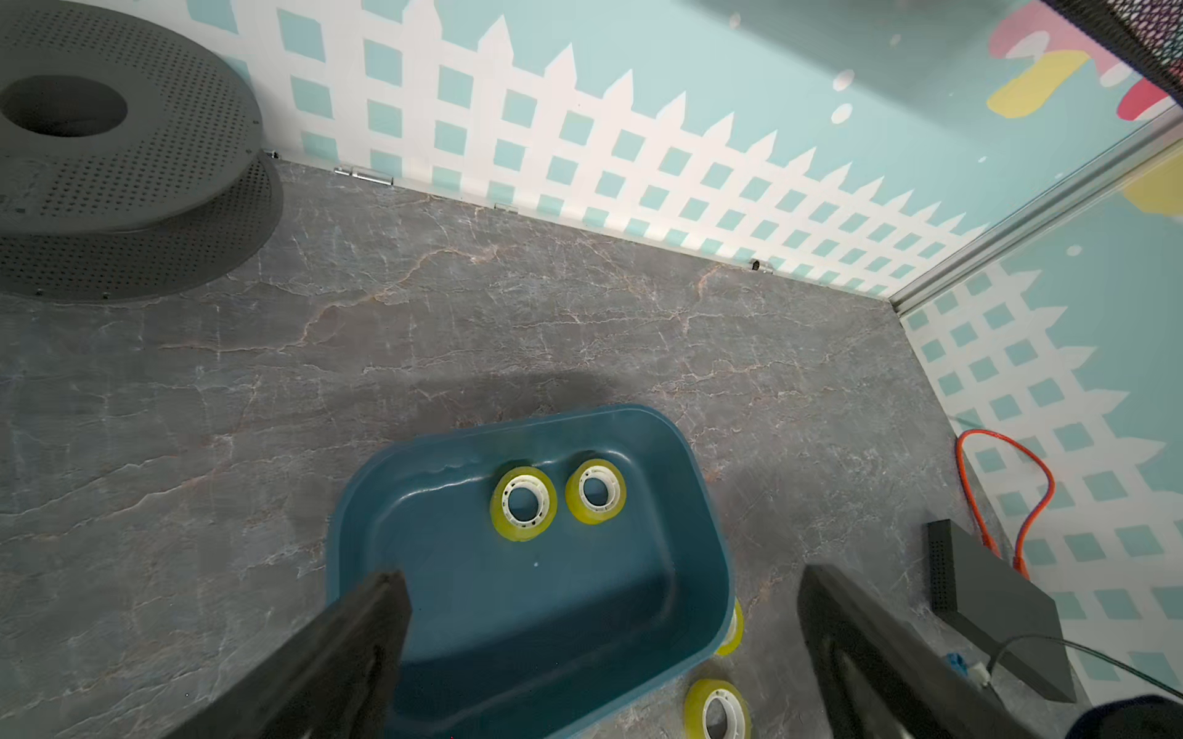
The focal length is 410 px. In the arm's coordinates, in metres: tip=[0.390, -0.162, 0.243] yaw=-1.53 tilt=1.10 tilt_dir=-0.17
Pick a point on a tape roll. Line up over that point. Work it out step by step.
Tape roll: at (524, 478)
Spot straight below the gripper: (467, 630)
Gap right in the image ≈ 0.025 m
Gap up in the image ≈ 0.092 m
Image right, in the arm's axes = (cos(yaw), sin(yaw)) = (cos(-1.53), sin(-1.53)) = (0.041, -0.999)
Image up, in the arm's axes = (-sin(yaw), cos(yaw)) = (0.999, 0.041)
Move = gap right * image right + gap up * image up = 0.025 * (0.041, -0.999) + 0.092 * (0.999, 0.041) = (0.093, -0.021) m
New position = tip + move = (0.390, -0.162) + (0.093, -0.021) = (0.483, -0.183) m
Length of the move = sqrt(0.093^2 + (-0.021)^2) = 0.095 m
Lined up before the move (within 0.02 m)? 0.095 >= 0.02, so no
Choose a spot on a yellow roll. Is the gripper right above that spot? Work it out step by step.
Yellow roll: at (708, 691)
Spot straight below the gripper: (467, 630)
Gap right in the image ≈ 0.177 m
Gap up in the image ≈ -0.034 m
Image right, in the arm's axes = (cos(yaw), sin(yaw)) = (cos(-1.53), sin(-1.53)) = (0.041, -0.999)
Image up, in the arm's axes = (-sin(yaw), cos(yaw)) = (0.999, 0.041)
Move = gap right * image right + gap up * image up = 0.177 * (0.041, -0.999) + (-0.034) * (0.999, 0.041) = (-0.027, -0.178) m
New position = tip + move = (0.390, -0.162) + (-0.027, -0.178) = (0.363, -0.340) m
Length of the move = sqrt((-0.027)^2 + (-0.178)^2) = 0.180 m
Lined up (within 0.02 m)? 0.180 >= 0.02, so no
